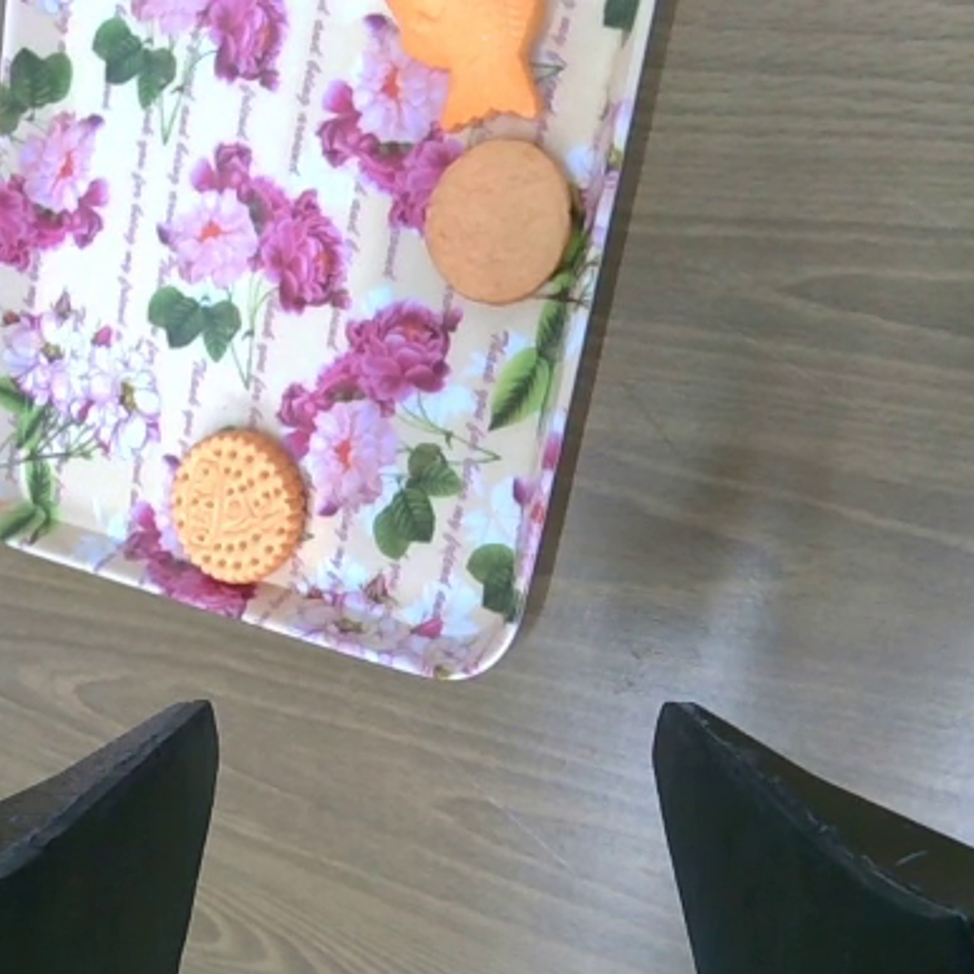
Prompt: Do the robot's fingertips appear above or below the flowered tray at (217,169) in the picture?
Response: The robot's fingertips appear below the flowered tray at (217,169) in the picture.

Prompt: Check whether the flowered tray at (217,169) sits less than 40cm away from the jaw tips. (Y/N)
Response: Y.

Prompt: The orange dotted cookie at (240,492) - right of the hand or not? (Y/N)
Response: N.

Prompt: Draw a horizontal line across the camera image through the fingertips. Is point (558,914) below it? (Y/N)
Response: Y.

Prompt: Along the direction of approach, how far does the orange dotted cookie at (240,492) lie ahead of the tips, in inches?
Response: Around 5.7in to go.

